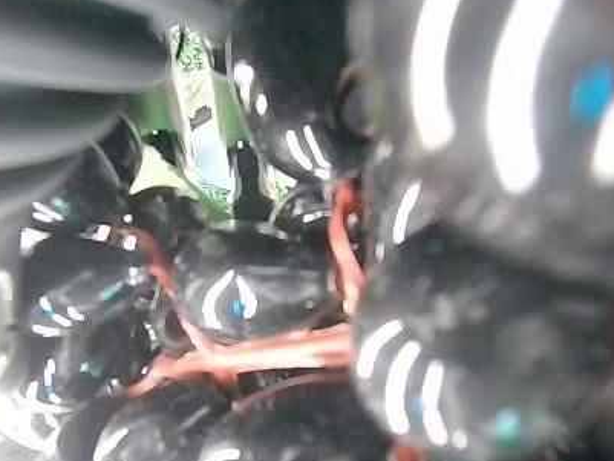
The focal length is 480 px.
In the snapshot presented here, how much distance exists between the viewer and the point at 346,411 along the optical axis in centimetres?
6.5

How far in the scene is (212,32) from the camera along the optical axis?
6.7cm

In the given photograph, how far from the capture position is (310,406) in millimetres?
65

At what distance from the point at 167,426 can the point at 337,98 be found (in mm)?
58

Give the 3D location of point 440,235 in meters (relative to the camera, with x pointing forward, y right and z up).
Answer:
(0.056, 0.015, -0.001)

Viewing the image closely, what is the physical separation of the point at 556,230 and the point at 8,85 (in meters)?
0.061

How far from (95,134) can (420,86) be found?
0.042 metres

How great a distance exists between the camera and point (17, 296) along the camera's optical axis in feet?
0.245

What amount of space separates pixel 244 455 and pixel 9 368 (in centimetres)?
4.6

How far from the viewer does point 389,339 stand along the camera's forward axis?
0.054 metres

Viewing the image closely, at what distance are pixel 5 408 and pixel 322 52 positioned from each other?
0.265 feet

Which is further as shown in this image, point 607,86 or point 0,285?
point 0,285

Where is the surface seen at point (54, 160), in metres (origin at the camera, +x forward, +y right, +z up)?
(0.064, -0.035, 0.010)

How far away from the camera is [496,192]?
5.2cm

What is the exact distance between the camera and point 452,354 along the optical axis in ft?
0.167

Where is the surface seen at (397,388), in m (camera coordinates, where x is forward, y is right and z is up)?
(0.053, 0.010, -0.017)

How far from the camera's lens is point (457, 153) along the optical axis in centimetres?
5.3

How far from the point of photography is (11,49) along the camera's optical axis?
49 millimetres

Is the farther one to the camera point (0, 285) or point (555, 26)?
point (0, 285)
